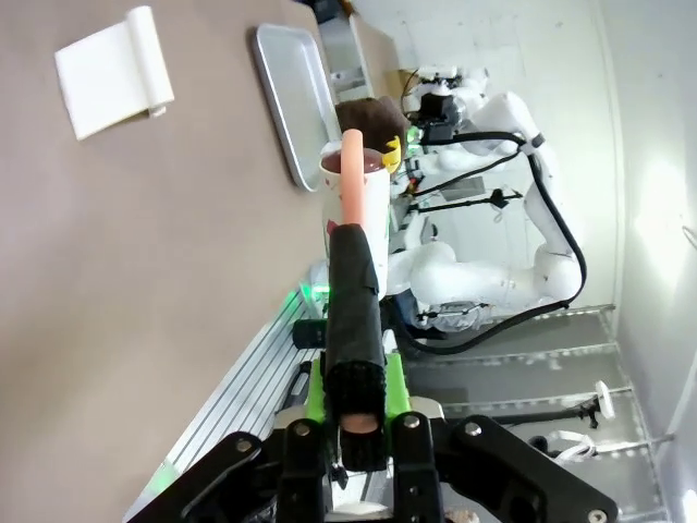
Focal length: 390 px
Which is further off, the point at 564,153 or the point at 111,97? The point at 564,153
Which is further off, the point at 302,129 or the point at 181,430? The point at 302,129
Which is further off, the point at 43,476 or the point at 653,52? The point at 653,52
